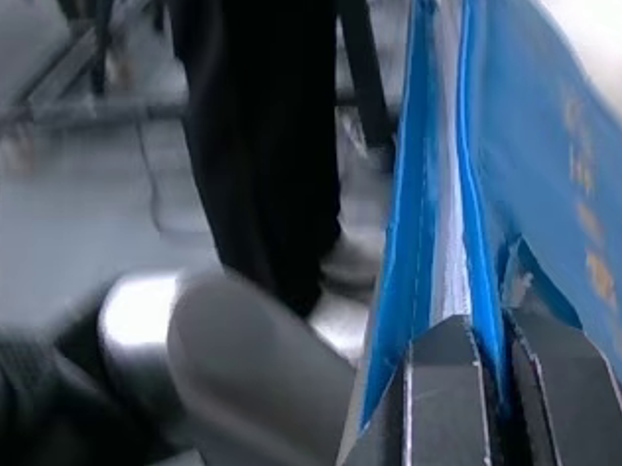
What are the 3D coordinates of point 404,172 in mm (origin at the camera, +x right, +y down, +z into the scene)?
(17, -11, 144)

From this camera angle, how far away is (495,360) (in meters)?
0.079

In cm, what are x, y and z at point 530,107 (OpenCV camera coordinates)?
(4.9, -2.8, 17.1)

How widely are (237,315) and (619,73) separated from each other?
0.739 feet

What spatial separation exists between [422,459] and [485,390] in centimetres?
1.1

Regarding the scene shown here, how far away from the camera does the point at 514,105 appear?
0.162m

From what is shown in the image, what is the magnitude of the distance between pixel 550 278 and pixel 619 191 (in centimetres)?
9.1

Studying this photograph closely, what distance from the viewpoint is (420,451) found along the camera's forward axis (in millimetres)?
64

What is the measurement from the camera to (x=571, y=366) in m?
0.071

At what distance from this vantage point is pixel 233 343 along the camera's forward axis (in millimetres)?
400

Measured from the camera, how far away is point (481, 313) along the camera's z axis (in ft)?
0.287

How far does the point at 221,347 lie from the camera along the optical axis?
15.51 inches

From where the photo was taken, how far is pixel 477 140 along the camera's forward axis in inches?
5.18

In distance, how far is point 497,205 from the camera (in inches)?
4.77

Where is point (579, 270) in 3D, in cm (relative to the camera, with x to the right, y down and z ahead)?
(5.1, 0.7, 14.0)
